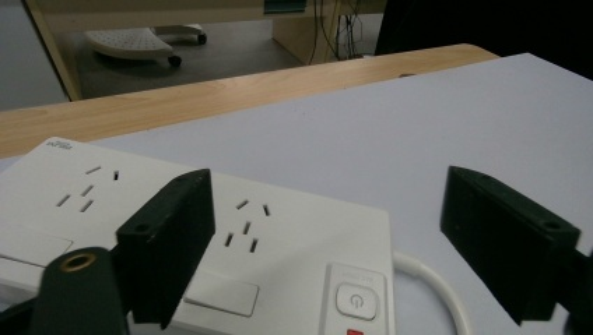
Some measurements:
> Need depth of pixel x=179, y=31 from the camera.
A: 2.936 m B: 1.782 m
B
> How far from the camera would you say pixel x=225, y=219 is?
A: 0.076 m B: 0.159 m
B
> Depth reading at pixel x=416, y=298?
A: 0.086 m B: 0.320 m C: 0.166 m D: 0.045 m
C
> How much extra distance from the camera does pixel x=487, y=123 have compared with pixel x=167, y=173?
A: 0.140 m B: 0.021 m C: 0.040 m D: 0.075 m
A
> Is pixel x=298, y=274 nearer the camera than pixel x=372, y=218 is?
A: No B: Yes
B
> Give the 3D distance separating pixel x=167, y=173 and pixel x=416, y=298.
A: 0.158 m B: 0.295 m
A
